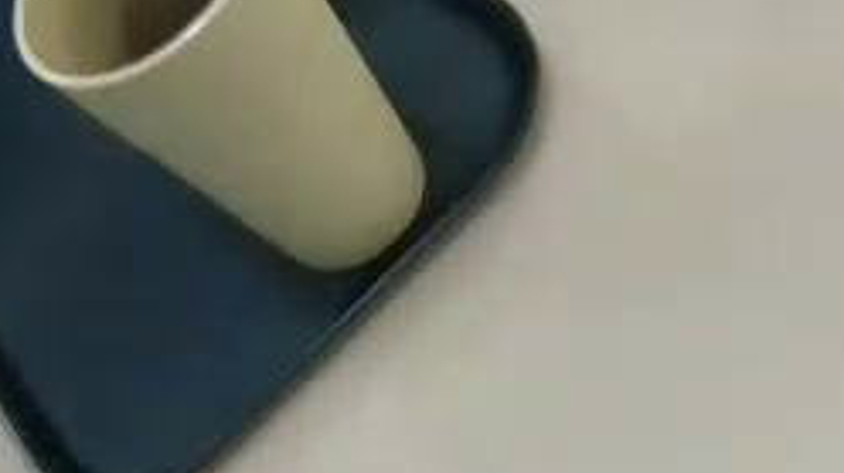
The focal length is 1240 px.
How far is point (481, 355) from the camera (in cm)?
44.3
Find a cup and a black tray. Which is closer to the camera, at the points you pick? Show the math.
Cup: pixel (178, 73), depth ≈ 32.9 cm
Black tray: pixel (131, 328), depth ≈ 48.9 cm
Depths: 32.9 < 48.9
Answer: cup
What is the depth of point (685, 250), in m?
0.43
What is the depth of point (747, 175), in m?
0.44
